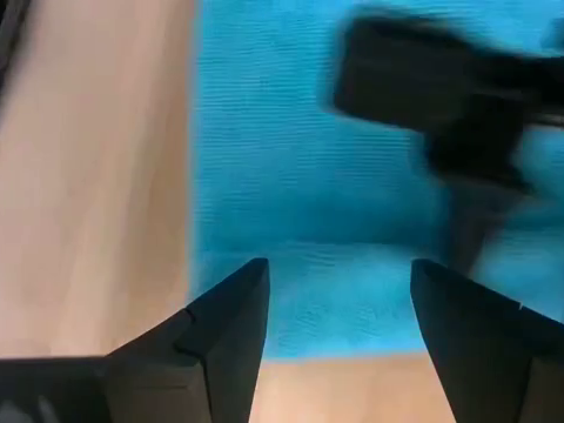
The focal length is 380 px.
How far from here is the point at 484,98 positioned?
98 mm

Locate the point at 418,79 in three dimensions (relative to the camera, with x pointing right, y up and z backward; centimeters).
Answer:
(3.5, 3.4, -9.5)

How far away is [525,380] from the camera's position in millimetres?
58

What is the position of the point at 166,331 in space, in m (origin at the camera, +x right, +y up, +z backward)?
(-0.019, -0.020, -0.066)

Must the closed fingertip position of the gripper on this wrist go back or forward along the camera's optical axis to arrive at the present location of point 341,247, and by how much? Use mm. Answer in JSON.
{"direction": "forward", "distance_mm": 52}

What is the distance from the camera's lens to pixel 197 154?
0.170 m

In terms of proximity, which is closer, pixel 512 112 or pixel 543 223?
pixel 512 112

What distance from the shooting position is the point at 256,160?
166 millimetres

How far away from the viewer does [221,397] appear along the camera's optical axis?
0.066 meters

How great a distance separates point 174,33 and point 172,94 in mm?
31

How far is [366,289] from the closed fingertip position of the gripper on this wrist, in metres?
0.052

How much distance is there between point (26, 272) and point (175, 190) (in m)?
0.070

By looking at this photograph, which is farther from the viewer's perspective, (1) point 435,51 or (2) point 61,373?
(1) point 435,51

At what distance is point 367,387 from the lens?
151 mm

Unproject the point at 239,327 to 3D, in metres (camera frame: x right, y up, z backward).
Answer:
(-0.008, -0.022, -0.073)

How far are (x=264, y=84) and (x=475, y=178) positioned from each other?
0.325ft

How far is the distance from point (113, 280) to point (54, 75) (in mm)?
98

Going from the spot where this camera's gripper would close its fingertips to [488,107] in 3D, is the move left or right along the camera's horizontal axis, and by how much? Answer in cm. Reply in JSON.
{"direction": "right", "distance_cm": 3.7}

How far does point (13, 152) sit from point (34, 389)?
17.6 centimetres

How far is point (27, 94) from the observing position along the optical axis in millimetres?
182

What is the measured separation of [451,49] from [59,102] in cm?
16.8

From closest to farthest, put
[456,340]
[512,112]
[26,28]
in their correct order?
1. [456,340]
2. [512,112]
3. [26,28]

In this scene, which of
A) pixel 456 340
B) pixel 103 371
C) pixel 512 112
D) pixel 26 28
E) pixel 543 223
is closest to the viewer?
pixel 103 371

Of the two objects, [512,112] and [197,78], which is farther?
[197,78]

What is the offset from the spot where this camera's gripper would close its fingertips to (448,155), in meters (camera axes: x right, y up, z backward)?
(0.029, 0.036, -0.002)

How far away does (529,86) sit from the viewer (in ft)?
0.336

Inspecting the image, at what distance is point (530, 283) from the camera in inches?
5.96
